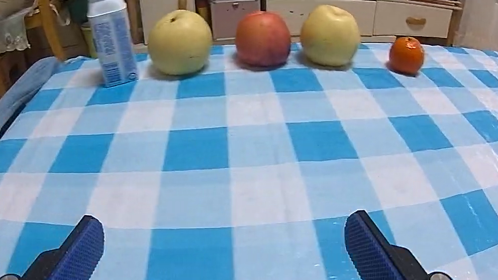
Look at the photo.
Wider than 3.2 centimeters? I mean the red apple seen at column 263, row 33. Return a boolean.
true
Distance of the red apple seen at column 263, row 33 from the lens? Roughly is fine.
36 centimeters
